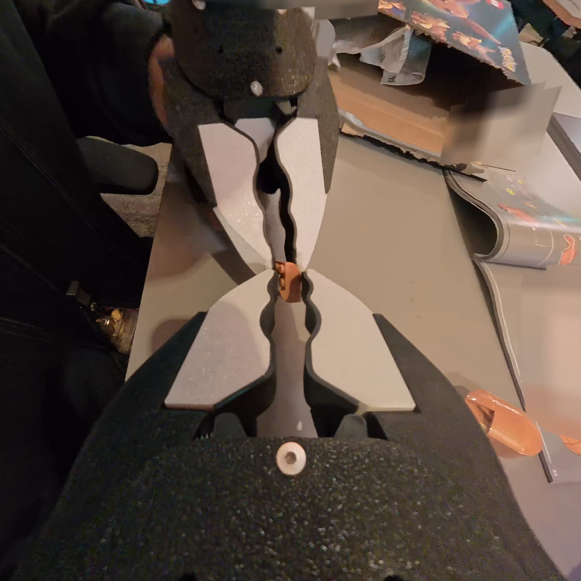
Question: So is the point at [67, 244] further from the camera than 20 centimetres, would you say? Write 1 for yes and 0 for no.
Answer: 0

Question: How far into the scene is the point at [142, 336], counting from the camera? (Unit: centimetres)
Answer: 16.7 centimetres

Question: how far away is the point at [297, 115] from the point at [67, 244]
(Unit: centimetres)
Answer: 15.3 centimetres

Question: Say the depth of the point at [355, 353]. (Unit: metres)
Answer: 0.078 metres

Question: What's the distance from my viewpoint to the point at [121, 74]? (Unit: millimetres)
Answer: 203 millimetres

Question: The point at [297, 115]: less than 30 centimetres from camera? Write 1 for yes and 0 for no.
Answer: 1

